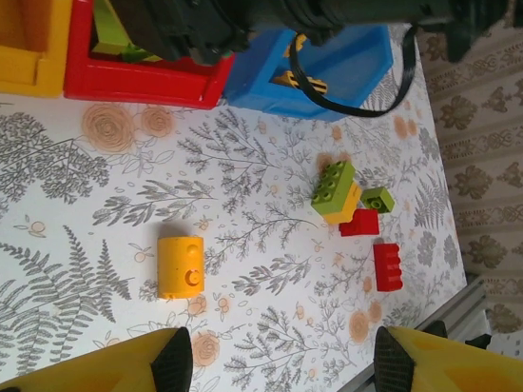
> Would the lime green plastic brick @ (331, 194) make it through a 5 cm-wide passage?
Yes
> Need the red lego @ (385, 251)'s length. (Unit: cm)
6.3
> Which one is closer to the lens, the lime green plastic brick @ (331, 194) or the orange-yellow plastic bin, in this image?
orange-yellow plastic bin
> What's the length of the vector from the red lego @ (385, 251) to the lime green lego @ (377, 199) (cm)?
7.1
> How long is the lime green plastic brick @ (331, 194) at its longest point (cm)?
6.7
